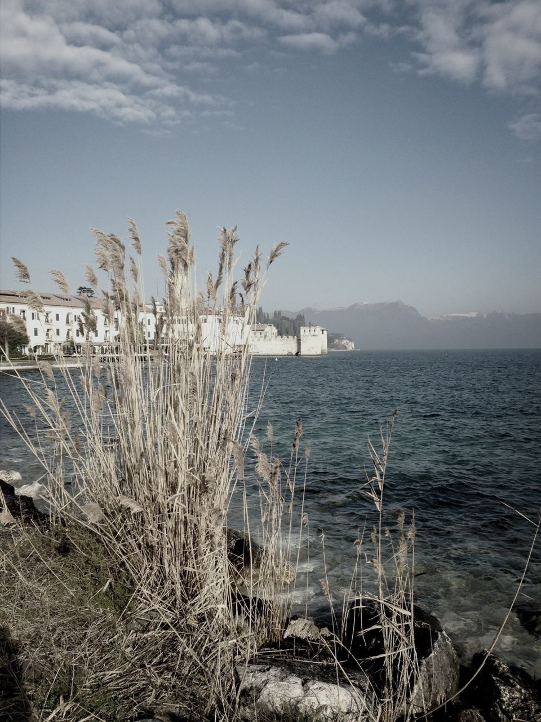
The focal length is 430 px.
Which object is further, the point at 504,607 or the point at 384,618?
the point at 504,607

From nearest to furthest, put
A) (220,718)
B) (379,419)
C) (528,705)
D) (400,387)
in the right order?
(220,718) < (528,705) < (379,419) < (400,387)

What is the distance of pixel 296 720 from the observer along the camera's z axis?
207cm

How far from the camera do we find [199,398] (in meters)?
2.71

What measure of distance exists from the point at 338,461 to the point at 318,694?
783 centimetres

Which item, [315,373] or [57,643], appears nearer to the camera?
[57,643]

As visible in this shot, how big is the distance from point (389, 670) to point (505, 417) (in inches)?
670

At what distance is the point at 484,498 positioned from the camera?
7.57 metres

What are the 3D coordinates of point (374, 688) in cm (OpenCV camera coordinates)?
(56, 177, 235)

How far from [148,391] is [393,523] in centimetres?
453

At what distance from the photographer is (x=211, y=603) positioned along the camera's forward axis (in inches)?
101

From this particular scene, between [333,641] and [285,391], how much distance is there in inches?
987

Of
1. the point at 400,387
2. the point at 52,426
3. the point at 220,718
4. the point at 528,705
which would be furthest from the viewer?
the point at 400,387

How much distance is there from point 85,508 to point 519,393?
92.1 feet

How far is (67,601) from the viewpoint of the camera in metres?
2.73

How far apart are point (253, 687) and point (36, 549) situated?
194cm

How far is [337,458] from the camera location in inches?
399

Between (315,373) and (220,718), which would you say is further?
(315,373)

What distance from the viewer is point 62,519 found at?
3834mm

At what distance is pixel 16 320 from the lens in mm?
2971

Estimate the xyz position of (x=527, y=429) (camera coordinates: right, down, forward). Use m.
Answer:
(8.45, 2.25, 14.27)

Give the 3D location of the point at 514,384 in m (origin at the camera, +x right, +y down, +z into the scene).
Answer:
(17.92, 1.72, 31.89)

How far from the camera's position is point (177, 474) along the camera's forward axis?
2793 mm
